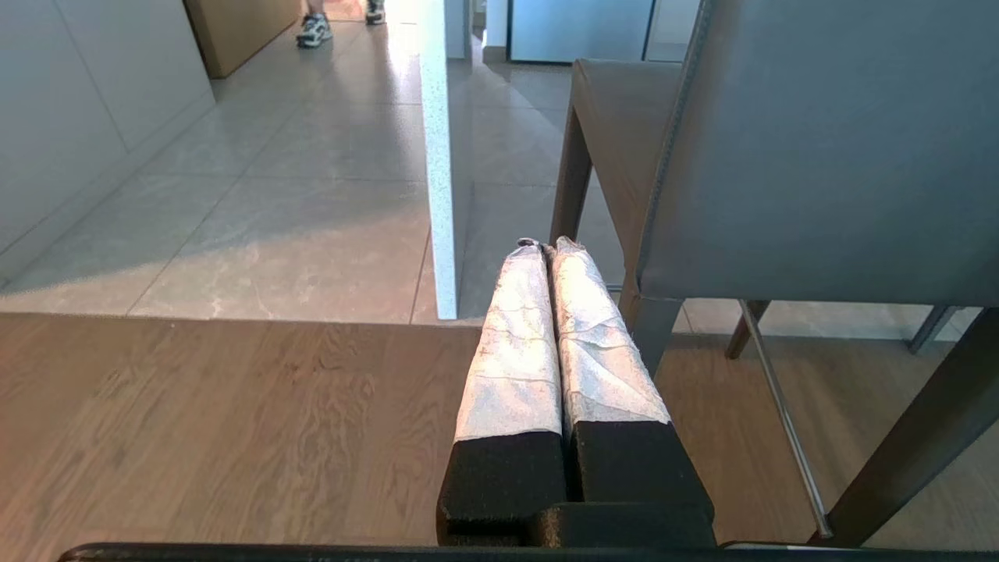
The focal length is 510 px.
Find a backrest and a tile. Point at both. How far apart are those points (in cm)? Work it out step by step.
Backrest: pixel (827, 196), depth ≈ 31.9 cm
Tile: pixel (303, 252), depth ≈ 125.4 cm
Gap across the image ≈ 69.3 cm
Depth gap = 125.4 - 31.9 = 93.5 cm
Distance = √(gap across the image² + depth gap²) = √(69.3² + 93.5²) = 116.4 cm
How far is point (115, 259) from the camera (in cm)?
121.4
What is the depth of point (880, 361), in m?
1.05
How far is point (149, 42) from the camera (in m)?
1.55
